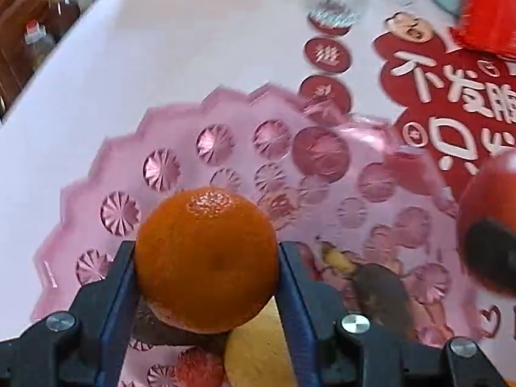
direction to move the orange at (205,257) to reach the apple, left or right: right
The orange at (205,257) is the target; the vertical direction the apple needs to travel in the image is down.
